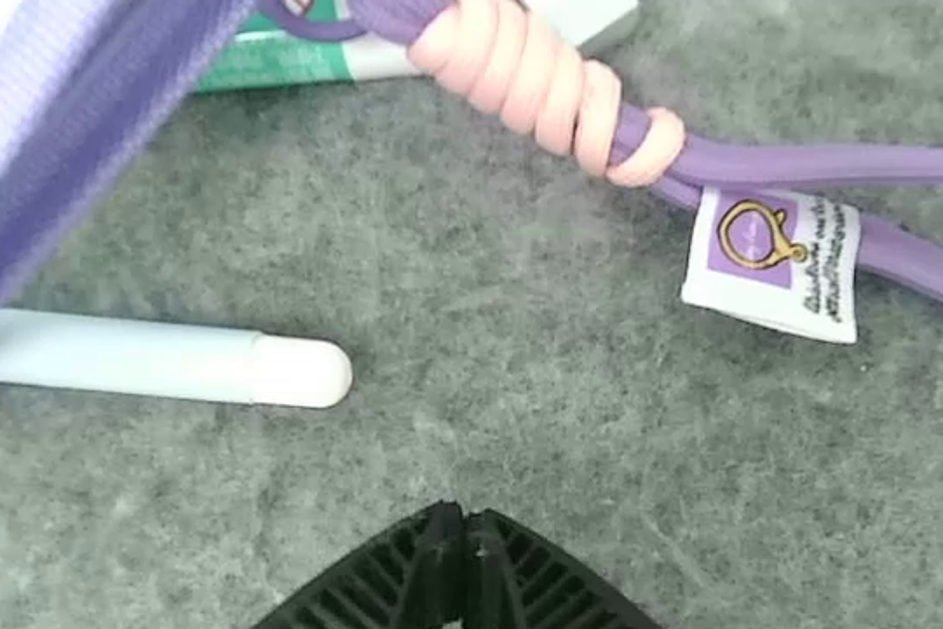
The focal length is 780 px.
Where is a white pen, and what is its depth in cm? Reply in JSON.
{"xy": [145, 358], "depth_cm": 12.5}
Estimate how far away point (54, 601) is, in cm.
13.1
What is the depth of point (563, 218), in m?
0.14
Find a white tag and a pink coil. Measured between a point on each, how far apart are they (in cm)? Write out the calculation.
White tag: pixel (771, 262), depth ~ 12.9 cm
Pink coil: pixel (537, 87), depth ~ 12.2 cm
Offset in the image plane ~ 4.6 cm
Depth offset = 12.9 - 12.2 = 0.7 cm
Total distance = sqrt(offset in the image plane**2 + depth offset**2) = sqrt(4.6**2 + 0.7**2) = 4.7 cm
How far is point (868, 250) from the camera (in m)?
0.14
